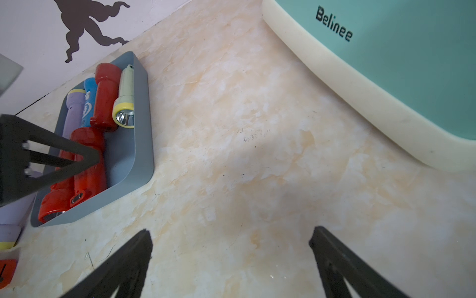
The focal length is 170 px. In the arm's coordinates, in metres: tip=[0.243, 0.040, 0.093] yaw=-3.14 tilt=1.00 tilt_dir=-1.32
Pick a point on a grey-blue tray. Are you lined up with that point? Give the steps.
Grey-blue tray: pixel (129, 151)
Where the gripper would land if it went straight down: (265, 240)
Gap right in the picture ≈ -0.217 m
Gap up in the picture ≈ 0.121 m
Picture right, in the arm's axes = (cos(yaw), sin(yaw)) = (cos(-3.14), sin(-3.14)) = (-1.000, -0.002)
Picture up, in the arm's axes = (-sin(yaw), cos(yaw)) = (0.002, -1.000)
Move = gap right × picture right + gap up × picture up = -0.217 × (-1.000, -0.002) + 0.121 × (0.002, -1.000) = (0.217, -0.121) m
New position = tip + move = (0.243, 0.040) + (0.217, -0.121) = (0.460, -0.081) m
Length of the move = √(0.217² + (-0.121)²) = 0.248 m
Lined up (within 0.02 m)? 0.248 ≥ 0.02, so no
